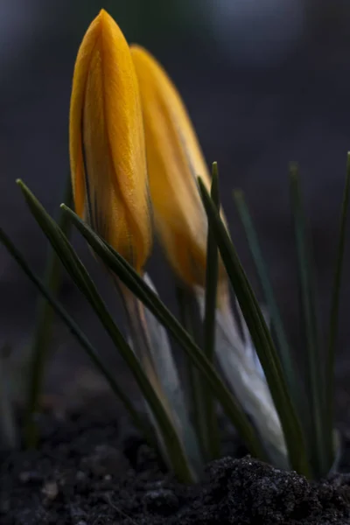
How far into the scene is the spot at pixel column 101, row 67, counting from the camera? Round it.
That's 13cm.
distance camera the crocus bud at column 108, row 143
Round it.
13cm.
From the camera's point of view, is the pale white sheath at stem base at column 160, row 372 more than 20cm away?
no
Distance of the green leaf blade at column 259, row 339 from the lens? Round it.
Approximately 13cm.
distance the narrow grass-like leaf at column 311, row 334 and the crocus bud at column 108, row 143
Round it.
About 4cm apart.
